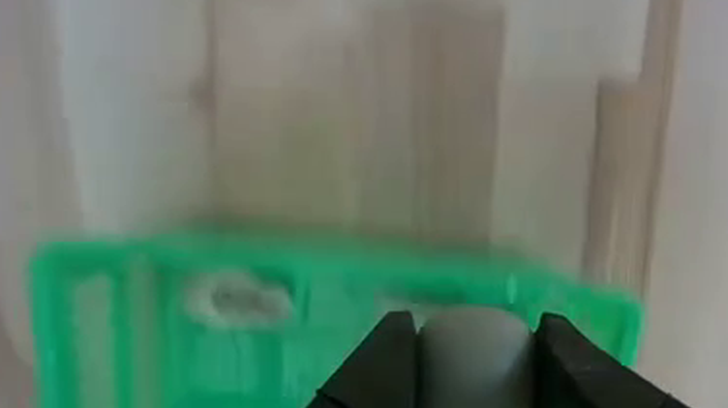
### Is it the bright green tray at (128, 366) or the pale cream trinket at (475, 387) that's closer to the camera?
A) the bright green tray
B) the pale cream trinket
B)

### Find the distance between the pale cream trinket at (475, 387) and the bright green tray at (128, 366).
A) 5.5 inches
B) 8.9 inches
A)

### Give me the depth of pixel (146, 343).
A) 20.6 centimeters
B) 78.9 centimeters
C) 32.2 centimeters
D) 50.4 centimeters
A)

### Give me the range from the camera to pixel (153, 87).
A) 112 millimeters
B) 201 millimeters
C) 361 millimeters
B)

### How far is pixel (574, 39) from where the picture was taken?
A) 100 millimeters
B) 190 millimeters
B)

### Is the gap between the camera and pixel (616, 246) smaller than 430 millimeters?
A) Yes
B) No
A)

